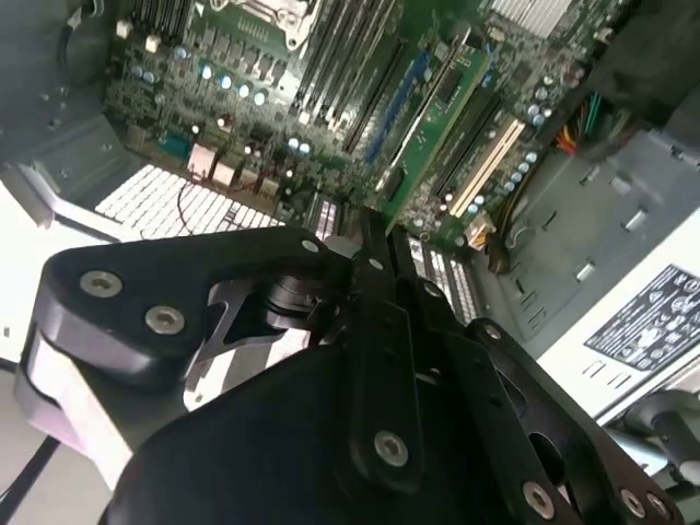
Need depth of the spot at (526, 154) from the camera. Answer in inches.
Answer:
13.1
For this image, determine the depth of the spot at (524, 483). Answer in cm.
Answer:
6.9
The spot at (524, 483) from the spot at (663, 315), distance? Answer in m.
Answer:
0.218
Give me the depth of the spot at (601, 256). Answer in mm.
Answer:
246
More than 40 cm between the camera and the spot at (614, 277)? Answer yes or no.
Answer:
No
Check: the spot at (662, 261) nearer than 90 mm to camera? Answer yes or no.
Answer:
No
